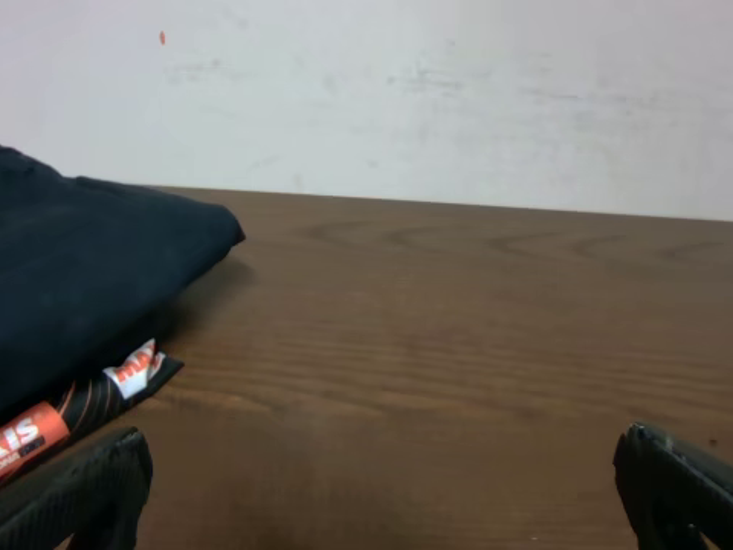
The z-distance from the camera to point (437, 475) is 0.282 m.
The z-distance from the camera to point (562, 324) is 0.414 m.
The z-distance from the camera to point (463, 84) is 0.539 m.
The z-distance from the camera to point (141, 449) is 0.094 m.
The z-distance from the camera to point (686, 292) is 0.470 m.
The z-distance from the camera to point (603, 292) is 0.461 m.
